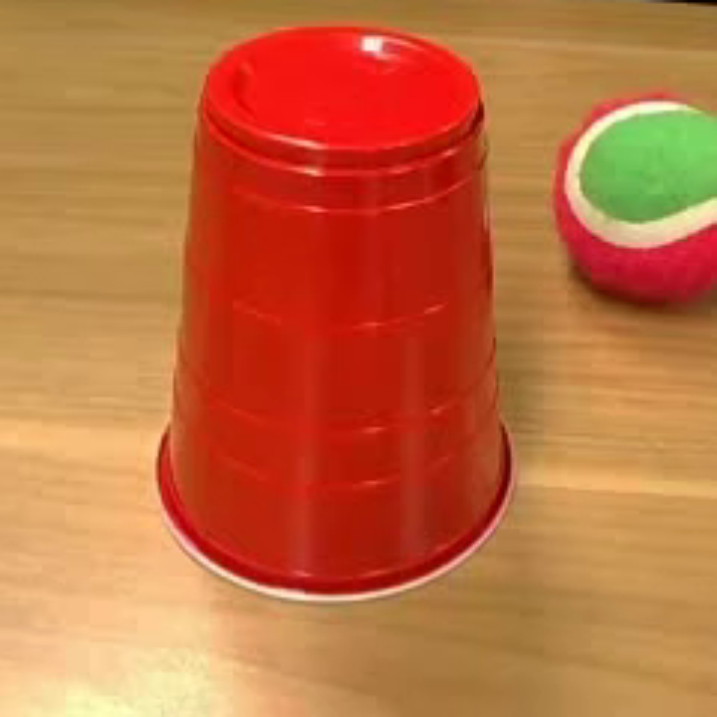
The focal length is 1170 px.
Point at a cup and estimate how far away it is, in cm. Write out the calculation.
Location: (333, 464)
Edge pixels: (334, 28), (334, 598)
Apparent size = 598 - 28 = 570 px
True size ≈ 13.5 cm
Distance = focal length · true size / apparent size = 1170 · 13.5 / 570 = 27.7 cm
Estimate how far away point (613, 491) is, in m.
0.314
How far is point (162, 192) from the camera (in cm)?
42.4
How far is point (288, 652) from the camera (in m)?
0.264
